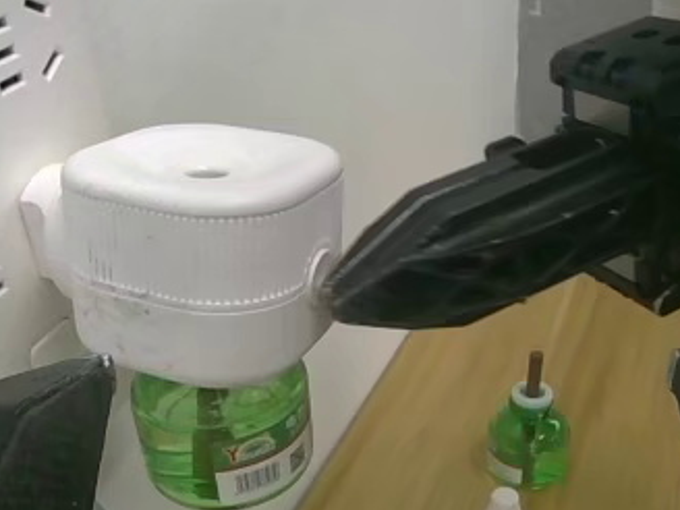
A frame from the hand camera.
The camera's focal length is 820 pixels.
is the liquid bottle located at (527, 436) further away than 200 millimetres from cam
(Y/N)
Y
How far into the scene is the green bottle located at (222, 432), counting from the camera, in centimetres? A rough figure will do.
It's 18 centimetres away.
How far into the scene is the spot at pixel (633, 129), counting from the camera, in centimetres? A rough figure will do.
Close to 18 centimetres.
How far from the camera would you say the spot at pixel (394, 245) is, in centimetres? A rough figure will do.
17 centimetres, roughly.
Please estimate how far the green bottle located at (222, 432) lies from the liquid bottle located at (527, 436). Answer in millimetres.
About 262 millimetres, straight-line.
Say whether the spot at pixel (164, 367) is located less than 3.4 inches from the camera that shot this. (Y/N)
N
